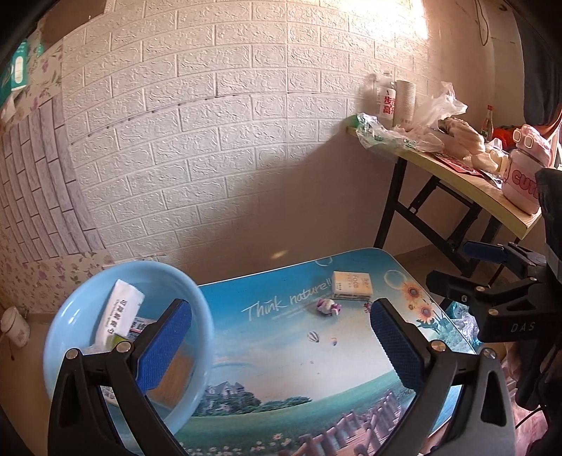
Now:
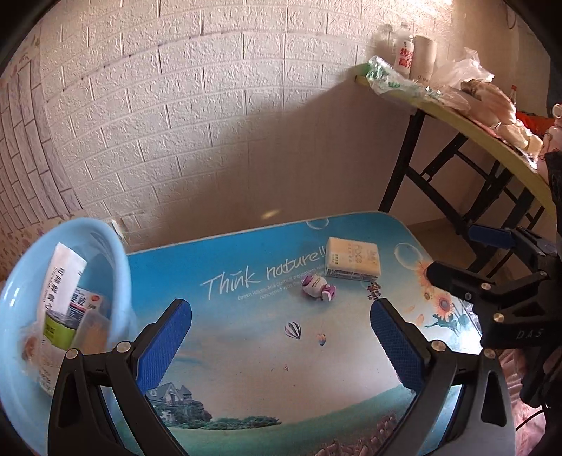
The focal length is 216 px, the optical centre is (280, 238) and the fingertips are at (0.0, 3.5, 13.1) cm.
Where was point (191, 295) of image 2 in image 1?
[236, 318]
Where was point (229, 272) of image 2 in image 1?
[262, 300]
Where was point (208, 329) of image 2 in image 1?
[252, 341]
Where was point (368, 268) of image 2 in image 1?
[363, 291]
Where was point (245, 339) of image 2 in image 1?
[280, 345]
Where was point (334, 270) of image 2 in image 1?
[339, 294]
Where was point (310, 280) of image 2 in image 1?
[322, 302]
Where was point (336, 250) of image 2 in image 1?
[339, 280]
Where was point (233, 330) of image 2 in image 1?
[271, 340]
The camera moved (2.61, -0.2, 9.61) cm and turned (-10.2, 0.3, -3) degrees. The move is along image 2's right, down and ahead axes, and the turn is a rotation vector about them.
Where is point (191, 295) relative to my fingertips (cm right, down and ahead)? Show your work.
Match in image 1: (236, 318)
Lens distortion: too large to triangulate
Estimated depth ≈ 21.9 cm
Right of the camera ≈ -9.9 cm
Down from the camera ≈ 6.4 cm
Offset = (right, down, depth) - fingertips = (-9.9, 6.4, 21.9) - (0.0, 3.5, 13.1) = (-9.9, 2.9, 8.8) cm
Would closing now pinch that exact spot? no
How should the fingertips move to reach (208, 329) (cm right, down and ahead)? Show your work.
Match in image 1: (252, 341)
Lens distortion: too large to triangulate
Estimated depth ≈ 19.4 cm
Right of the camera ≈ -7.2 cm
Down from the camera ≈ 9.2 cm
Offset = (right, down, depth) - fingertips = (-7.2, 9.2, 19.4) - (0.0, 3.5, 13.1) = (-7.2, 5.7, 6.3) cm
Would closing now pinch that exact spot? no
